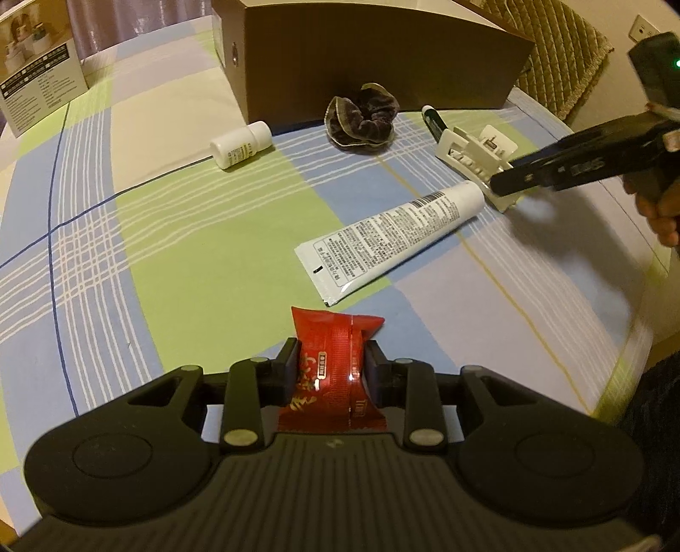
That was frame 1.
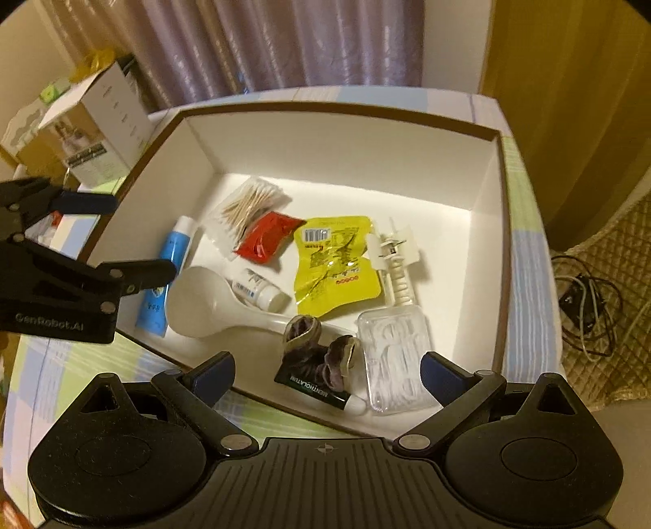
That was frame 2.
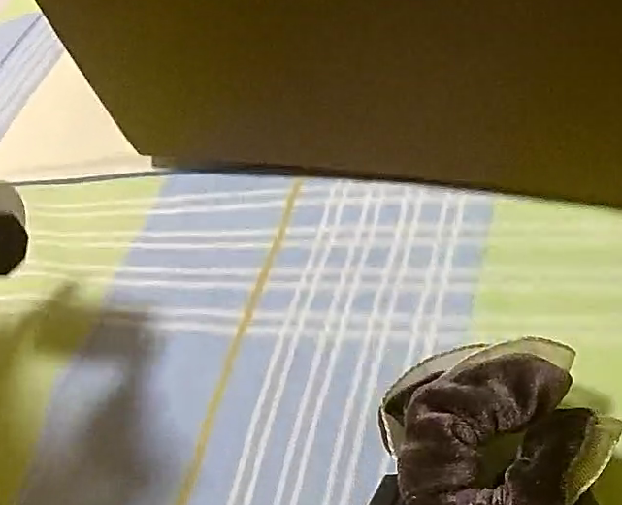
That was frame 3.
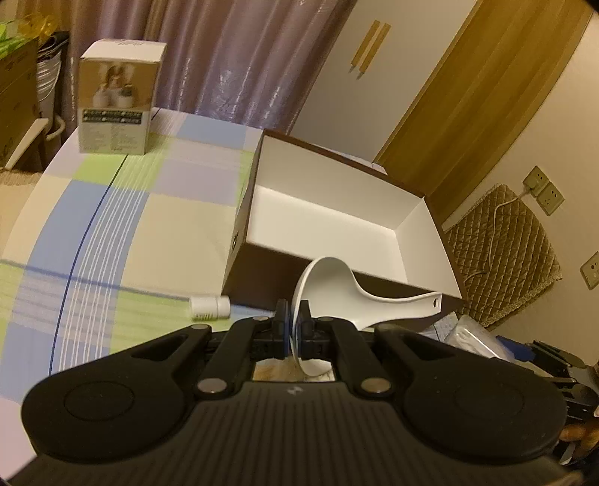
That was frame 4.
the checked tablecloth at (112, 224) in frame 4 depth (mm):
330
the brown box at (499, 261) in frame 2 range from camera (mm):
173
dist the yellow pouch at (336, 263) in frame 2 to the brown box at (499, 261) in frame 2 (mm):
144
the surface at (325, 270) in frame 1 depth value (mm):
192
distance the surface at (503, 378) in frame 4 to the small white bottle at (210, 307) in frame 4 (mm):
298
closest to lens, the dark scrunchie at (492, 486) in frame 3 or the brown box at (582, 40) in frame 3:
dark scrunchie
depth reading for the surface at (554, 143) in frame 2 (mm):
434
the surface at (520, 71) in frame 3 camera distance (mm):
182
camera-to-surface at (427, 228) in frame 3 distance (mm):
230
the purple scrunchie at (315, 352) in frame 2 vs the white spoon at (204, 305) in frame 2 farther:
white spoon
